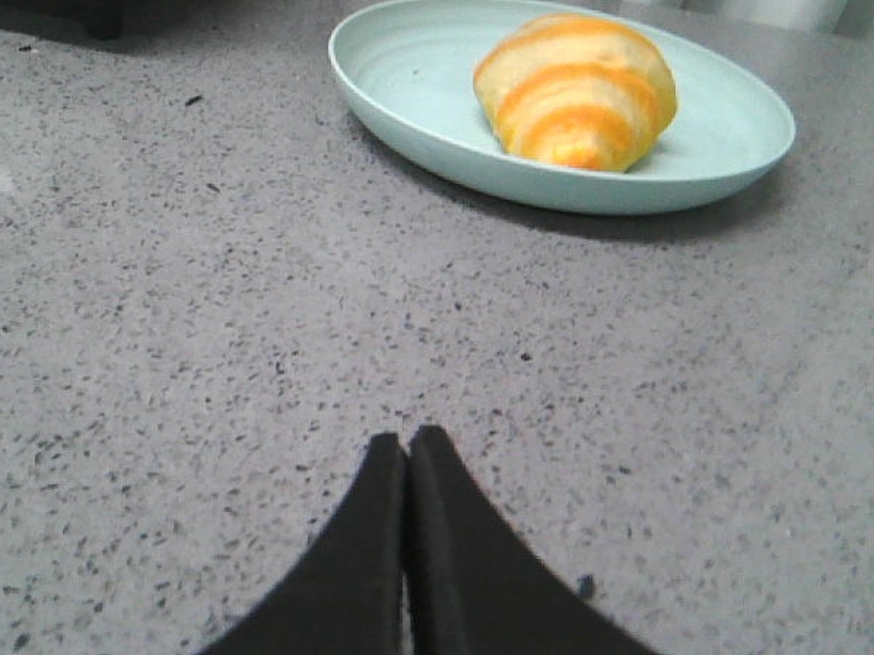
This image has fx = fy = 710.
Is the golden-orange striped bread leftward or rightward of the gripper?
Right.
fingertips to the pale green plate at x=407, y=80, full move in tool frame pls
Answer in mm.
Right by 1 millimeter / up by 43 millimeters / forward by 268 millimeters.
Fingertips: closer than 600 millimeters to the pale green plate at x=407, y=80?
Yep.
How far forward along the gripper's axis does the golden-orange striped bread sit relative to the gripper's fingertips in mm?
Approx. 181 millimeters.
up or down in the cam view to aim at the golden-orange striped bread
Up.
